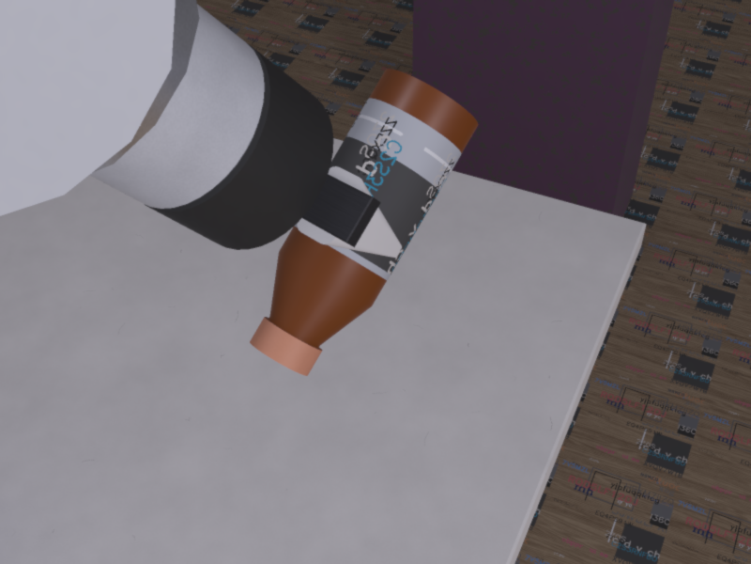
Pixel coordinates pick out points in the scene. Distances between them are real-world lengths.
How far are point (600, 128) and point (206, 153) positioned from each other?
5.173 feet

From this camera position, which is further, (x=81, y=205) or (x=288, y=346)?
(x=81, y=205)

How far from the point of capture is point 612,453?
5.696ft

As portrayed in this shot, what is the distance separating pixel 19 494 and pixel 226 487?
5.48 inches

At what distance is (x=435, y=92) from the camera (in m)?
0.437

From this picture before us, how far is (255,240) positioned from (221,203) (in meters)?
0.029

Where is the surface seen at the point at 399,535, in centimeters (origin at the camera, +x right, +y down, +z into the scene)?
(1.6, 16.4, 66.8)

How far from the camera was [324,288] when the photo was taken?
1.437 feet

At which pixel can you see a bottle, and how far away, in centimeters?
(396,172), 43.7 centimeters

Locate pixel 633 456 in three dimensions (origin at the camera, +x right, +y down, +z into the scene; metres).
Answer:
(0.433, 0.292, 1.732)

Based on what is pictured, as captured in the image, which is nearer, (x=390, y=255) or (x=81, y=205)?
(x=390, y=255)

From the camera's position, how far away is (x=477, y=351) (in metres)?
0.778

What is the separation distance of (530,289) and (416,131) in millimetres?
406

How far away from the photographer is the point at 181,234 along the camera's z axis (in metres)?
0.873

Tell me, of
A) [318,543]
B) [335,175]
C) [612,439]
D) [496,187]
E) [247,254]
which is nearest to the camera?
[335,175]

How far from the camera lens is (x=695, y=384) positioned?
1.838 metres

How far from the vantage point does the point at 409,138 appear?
43.7 centimetres

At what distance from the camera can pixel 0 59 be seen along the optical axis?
258 millimetres
